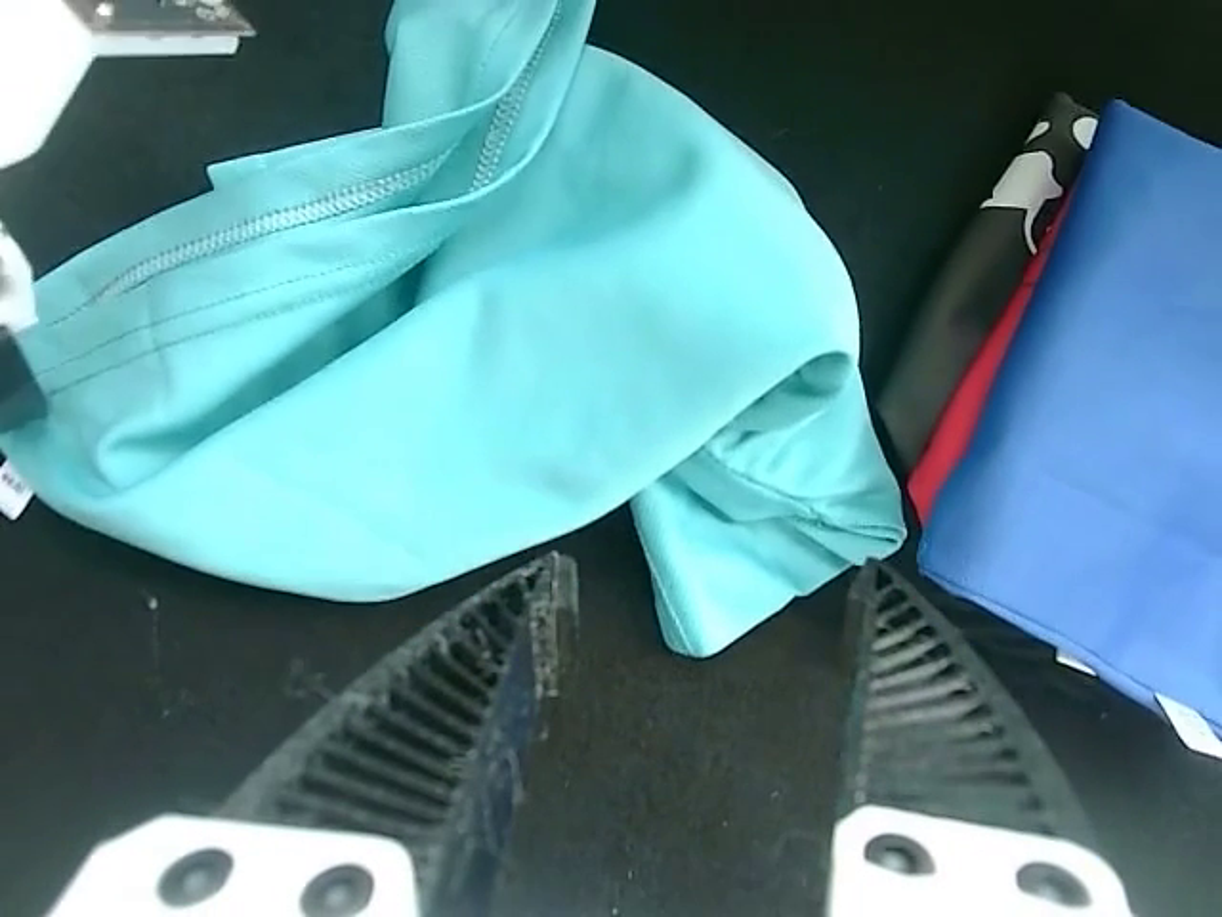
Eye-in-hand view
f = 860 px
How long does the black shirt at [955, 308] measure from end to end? approx. 12.9 cm
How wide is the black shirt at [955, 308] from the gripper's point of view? approx. 2.3 cm
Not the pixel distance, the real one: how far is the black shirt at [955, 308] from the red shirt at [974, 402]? approx. 3.6 cm
